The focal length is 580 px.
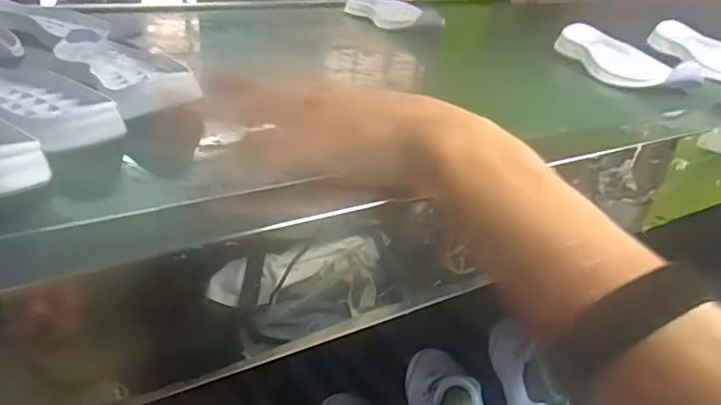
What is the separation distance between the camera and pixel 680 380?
19.9 centimetres

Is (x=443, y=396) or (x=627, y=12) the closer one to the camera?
(x=443, y=396)

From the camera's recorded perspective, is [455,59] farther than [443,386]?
Yes

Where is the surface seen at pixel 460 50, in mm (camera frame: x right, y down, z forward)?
(222, -337, 1310)

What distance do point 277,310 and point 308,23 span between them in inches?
17.85

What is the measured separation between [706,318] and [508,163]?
0.352ft

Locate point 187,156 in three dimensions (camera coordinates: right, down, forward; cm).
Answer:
(-13.7, -3.6, 45.0)

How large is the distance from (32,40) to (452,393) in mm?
558

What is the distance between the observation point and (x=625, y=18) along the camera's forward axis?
1.050 metres

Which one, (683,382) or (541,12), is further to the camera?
(541,12)

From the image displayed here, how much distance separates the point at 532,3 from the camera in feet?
3.903

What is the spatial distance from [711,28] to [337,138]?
2.771 feet

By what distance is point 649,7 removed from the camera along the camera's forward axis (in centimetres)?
100.5

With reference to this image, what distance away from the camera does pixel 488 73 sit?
129.0cm

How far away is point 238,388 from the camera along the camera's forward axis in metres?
0.683

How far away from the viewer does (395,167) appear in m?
0.303

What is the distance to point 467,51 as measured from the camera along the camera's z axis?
1.300 meters

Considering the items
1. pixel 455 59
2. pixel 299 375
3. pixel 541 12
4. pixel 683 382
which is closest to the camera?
pixel 683 382

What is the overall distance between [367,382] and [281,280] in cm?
22.9

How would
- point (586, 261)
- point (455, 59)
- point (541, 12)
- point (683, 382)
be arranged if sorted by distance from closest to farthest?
point (683, 382) < point (586, 261) < point (541, 12) < point (455, 59)

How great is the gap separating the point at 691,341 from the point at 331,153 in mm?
187

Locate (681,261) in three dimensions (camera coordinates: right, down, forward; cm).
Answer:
(53.7, 10.0, 98.1)

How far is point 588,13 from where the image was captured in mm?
1119
